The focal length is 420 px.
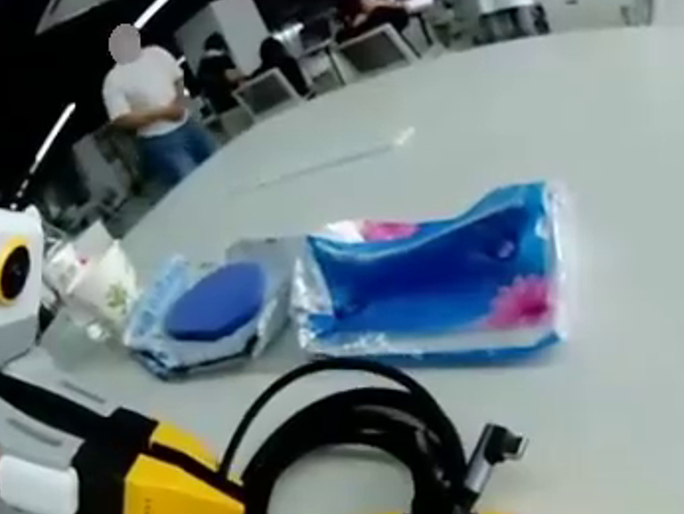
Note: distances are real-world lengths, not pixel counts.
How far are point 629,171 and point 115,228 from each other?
497.3 centimetres

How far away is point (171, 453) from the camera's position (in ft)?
0.48

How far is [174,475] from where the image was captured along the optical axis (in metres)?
0.13

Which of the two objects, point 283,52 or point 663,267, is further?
point 283,52

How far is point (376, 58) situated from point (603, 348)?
2.70m

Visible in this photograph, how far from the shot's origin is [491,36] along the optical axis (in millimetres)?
2402

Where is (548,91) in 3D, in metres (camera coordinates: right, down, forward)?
(0.223, -0.201, 0.413)

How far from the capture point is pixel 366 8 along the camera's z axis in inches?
91.29

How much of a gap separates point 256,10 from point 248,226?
504.7 centimetres

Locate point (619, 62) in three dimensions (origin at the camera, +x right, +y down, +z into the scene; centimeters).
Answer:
(35.1, -28.9, 43.4)

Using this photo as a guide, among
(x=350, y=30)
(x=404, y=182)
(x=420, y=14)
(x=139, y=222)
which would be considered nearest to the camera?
(x=404, y=182)

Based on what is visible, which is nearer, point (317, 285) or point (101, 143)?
point (317, 285)

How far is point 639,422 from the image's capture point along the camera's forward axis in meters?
0.11

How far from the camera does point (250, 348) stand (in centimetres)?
22.9

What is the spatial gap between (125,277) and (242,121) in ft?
11.09

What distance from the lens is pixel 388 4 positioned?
7.590ft

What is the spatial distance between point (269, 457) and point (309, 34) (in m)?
4.08

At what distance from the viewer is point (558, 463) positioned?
4.38 inches

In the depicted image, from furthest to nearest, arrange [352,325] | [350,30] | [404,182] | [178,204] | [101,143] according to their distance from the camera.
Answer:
[101,143] > [350,30] > [178,204] > [404,182] > [352,325]

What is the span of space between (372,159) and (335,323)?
0.26m

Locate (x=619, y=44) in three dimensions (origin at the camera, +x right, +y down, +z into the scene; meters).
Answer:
(0.427, -0.385, 0.521)

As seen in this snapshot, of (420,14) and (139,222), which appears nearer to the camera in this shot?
(139,222)

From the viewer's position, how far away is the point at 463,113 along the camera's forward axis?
1.474ft
